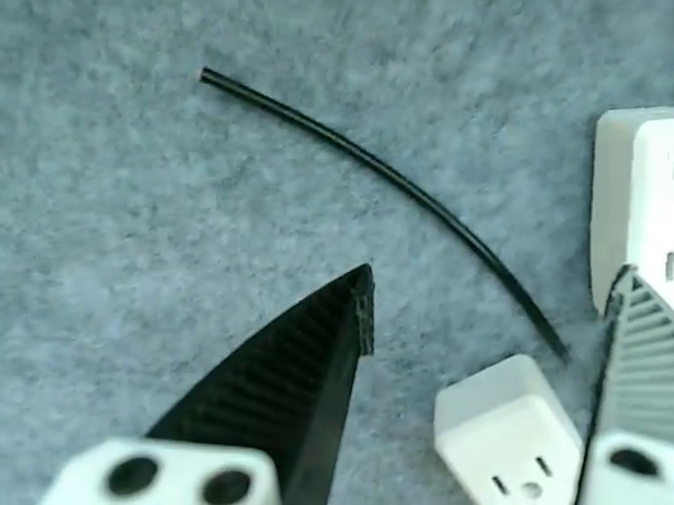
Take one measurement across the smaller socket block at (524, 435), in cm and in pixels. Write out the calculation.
True size ≈ 3.2 cm
Edge pixels: (457, 477), (565, 411)
Size in the image = √((565 − 457)² + (477 − 411)²) = 127 px
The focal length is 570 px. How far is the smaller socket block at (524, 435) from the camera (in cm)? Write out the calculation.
Distance = focal length × true size / size in the image = 570 × 3.2 / 127 = 14.4 cm
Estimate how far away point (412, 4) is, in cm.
13.0
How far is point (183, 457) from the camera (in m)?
0.074
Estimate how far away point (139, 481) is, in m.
0.073
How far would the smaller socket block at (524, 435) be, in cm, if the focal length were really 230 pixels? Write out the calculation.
Distance = focal length × true size / size in the image = 230 × 3.2 / 127 = 5.8 cm
